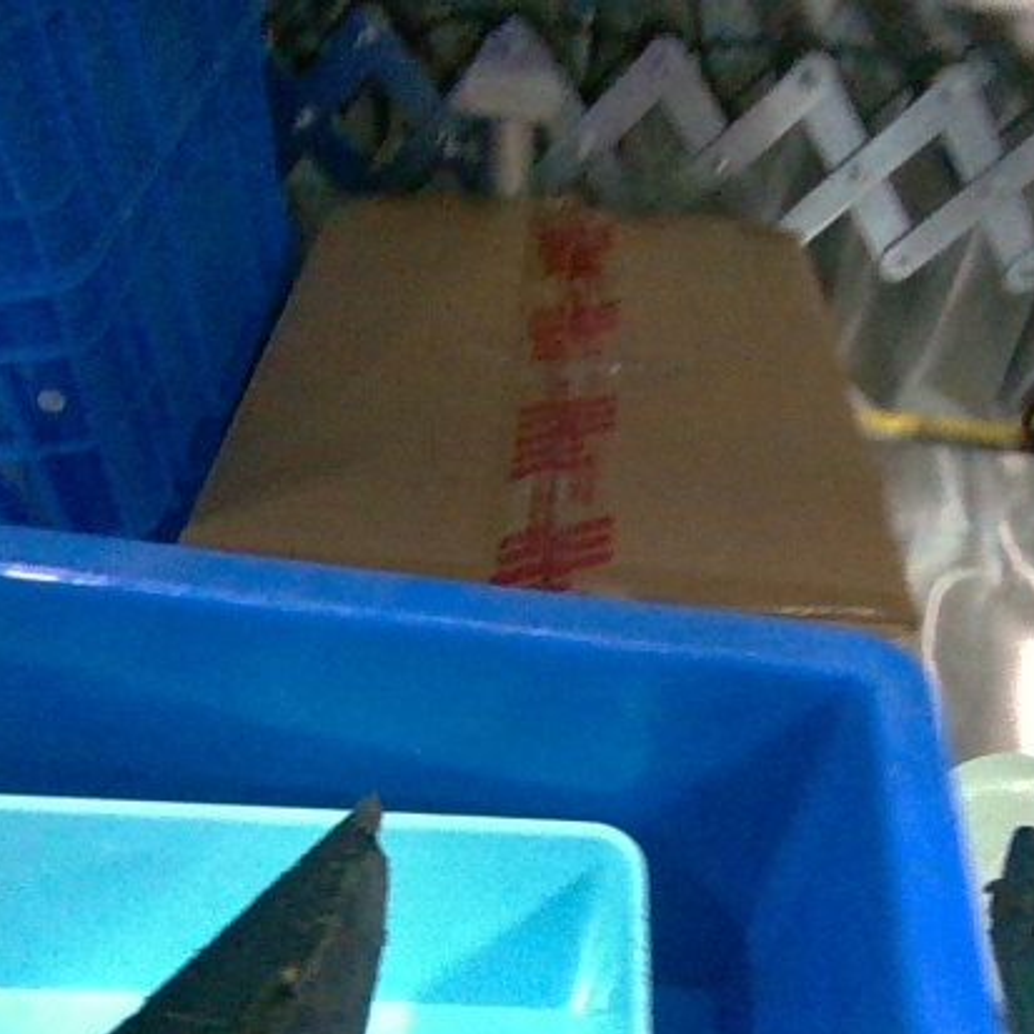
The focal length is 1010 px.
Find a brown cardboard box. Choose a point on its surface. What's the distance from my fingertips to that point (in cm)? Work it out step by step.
Where the fingertips would meet: at (681, 849), depth ≈ 10.1 cm
Brown cardboard box: at (662, 436), depth ≈ 64.4 cm
Ahead = object depth − fingertip depth = 64.4 − 10.1 = 54.3 cm
Right of the fingertips ≈ 3.6 cm
Down from the fingertips ≈ -14.1 cm
Distance = √(ahead² + right² + down²) = √(54.3² + 3.6² + (-14.1)²) = 56.2 cm
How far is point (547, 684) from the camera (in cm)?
25.8
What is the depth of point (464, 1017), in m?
0.335
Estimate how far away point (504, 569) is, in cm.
54.9
